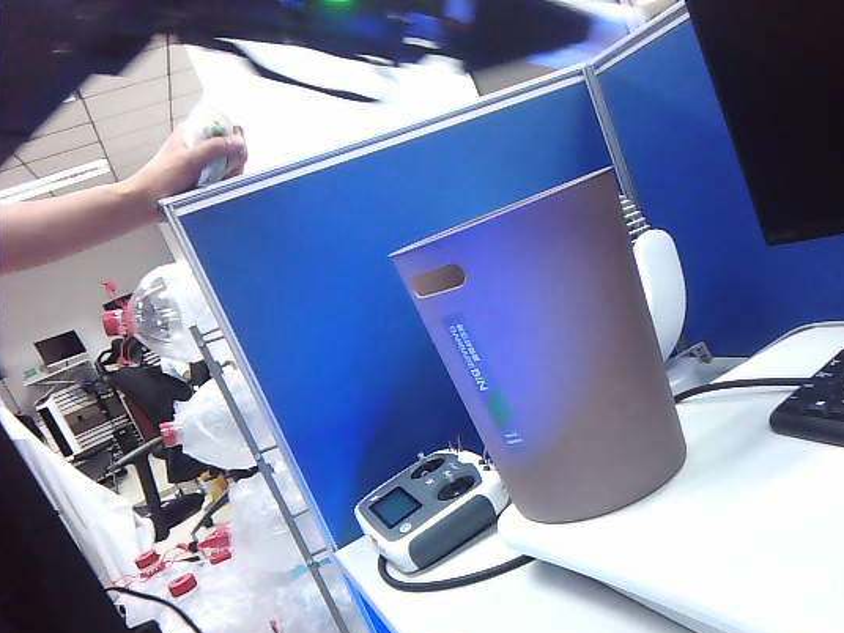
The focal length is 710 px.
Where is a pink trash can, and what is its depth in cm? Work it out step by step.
Position in the image: (540, 355)
Edges: (509, 205), (651, 493)
Size in pixels = √((651 − 509)² + (493 − 205)²) = 321 px
Real size ≈ 25.8 cm
Depth = focal length × real size / size in pixels = 710 × 25.8 / 321 = 57.1 cm
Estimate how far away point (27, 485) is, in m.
0.443
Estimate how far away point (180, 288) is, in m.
1.694
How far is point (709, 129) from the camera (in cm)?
87.8
